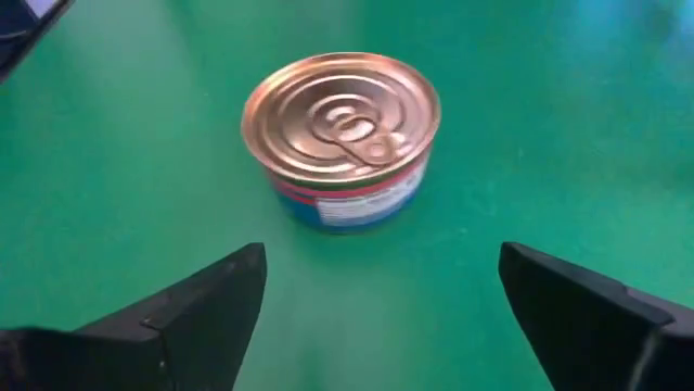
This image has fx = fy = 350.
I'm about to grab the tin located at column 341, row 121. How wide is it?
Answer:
8.2 centimetres.
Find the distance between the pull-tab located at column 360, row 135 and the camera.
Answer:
14.5 centimetres.
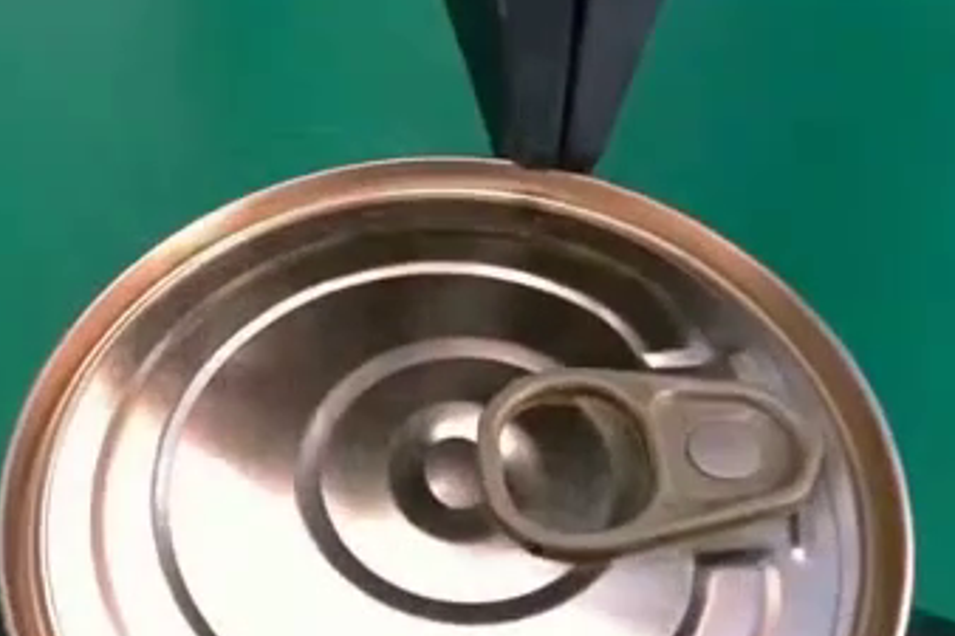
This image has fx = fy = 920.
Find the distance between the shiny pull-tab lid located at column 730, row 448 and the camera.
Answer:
8.6 centimetres.
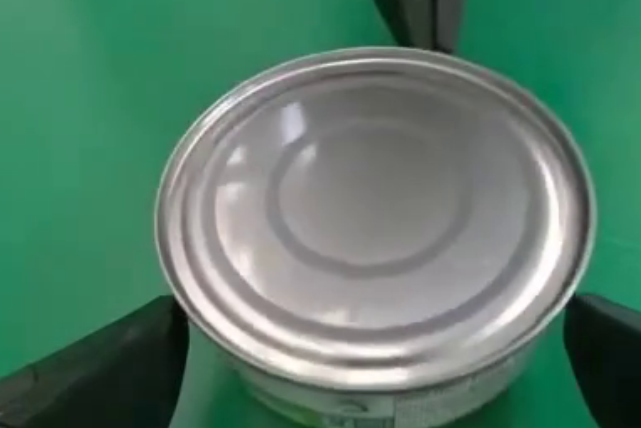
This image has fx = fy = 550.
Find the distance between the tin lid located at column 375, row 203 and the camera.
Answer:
9.9 centimetres.
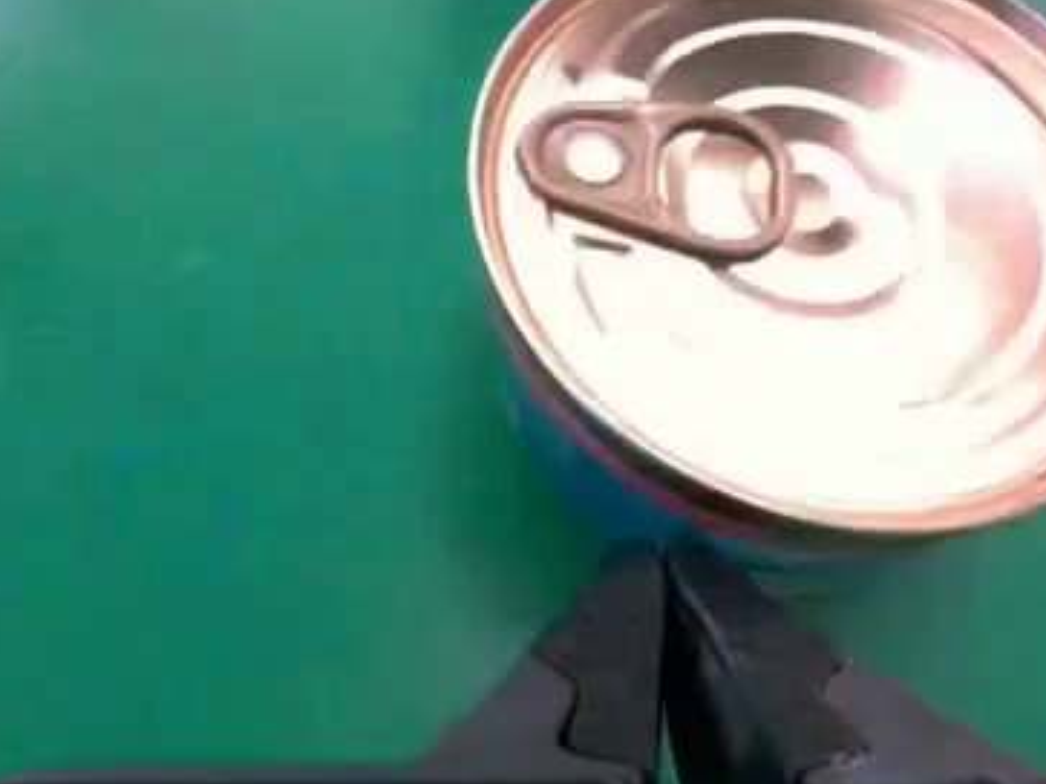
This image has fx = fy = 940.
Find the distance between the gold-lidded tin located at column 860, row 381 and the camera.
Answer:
10.6 centimetres.
